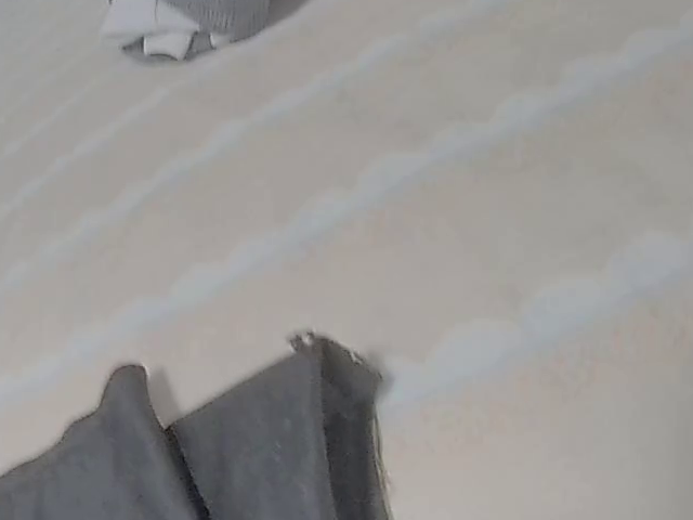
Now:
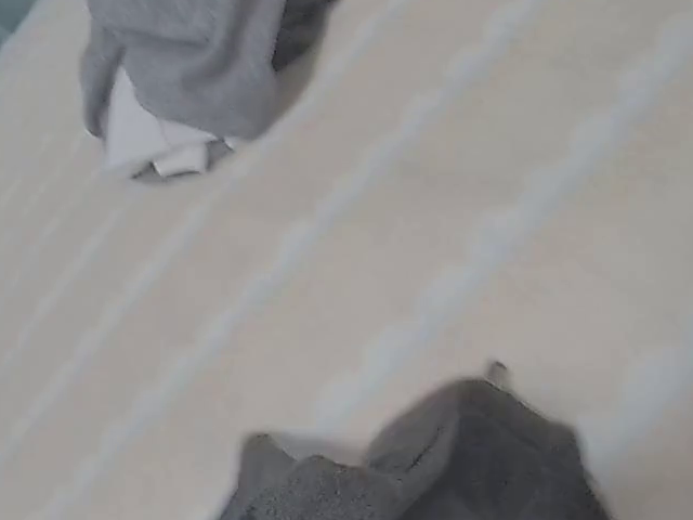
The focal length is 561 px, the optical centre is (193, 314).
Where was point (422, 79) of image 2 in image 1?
[397, 24]
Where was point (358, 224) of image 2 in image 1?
[280, 136]
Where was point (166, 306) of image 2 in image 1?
[100, 170]
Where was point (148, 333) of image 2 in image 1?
[77, 190]
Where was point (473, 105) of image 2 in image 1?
[428, 58]
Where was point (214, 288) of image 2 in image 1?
[143, 164]
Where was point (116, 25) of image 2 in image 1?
out of view
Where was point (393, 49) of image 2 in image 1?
out of view
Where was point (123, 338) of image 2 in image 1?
[57, 190]
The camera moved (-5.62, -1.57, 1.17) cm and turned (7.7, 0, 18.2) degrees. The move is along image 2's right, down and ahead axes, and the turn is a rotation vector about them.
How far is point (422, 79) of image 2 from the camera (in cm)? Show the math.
Match in image 1: (397, 24)
Lens distortion: too large to triangulate
Depth ≈ 24.9 cm
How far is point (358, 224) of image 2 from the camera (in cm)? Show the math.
Match in image 1: (280, 136)
Lens distortion: small
Without the rotation = (280, 136) rotated by (-7.7, 0, -18.2) degrees = (231, 198)
Parallax in x = 231 − 358 = -127 px
Pixels from centre = 231 − 193 = 38 px
Depth = (focal length × move right − pixels from centre × move ahead) ÷ parallax = (561 × (-5.62) − 38 × 1.17) ÷ (-127) = (-3152.82 − 44.46) ÷ (-127) = -3197.28 ÷ (-127) = 25.2 cm
